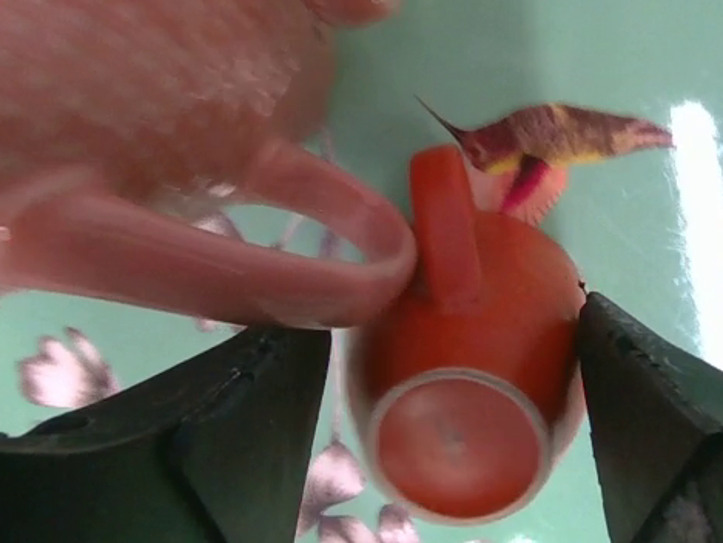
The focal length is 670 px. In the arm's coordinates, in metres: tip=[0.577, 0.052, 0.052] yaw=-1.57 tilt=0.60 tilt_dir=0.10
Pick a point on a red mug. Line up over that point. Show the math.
Red mug: pixel (464, 394)
Where the gripper would land: (451, 300)
Gap right in the image ~ 0.005 m
Gap up in the image ~ -0.004 m
Image right, in the arm's axes = (cos(yaw), sin(yaw)) = (cos(-1.57), sin(-1.57)) = (0.001, -1.000)
Image up, in the arm's axes = (-sin(yaw), cos(yaw)) = (1.000, 0.001)
Move = gap right * image right + gap up * image up = 0.005 * (0.001, -1.000) + (-0.004) * (1.000, 0.001) = (-0.004, -0.005) m
New position = tip + move = (0.577, 0.052) + (-0.004, -0.005) = (0.573, 0.047) m
Distance to move = sqrt((-0.004)**2 + (-0.005)**2) = 0.006 m
Already lined up (within 0.02 m)? 0.006 < 0.02, so yes
